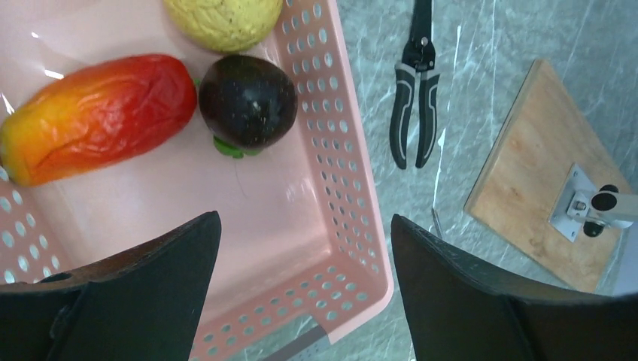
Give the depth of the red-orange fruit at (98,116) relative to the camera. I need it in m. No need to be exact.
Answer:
0.17
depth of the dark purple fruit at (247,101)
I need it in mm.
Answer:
197
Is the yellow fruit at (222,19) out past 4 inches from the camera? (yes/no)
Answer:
yes
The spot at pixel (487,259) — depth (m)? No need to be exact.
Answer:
0.45
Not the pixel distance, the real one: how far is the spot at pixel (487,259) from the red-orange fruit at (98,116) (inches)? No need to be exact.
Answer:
19
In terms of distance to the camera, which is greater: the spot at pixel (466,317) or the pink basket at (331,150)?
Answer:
pink basket at (331,150)
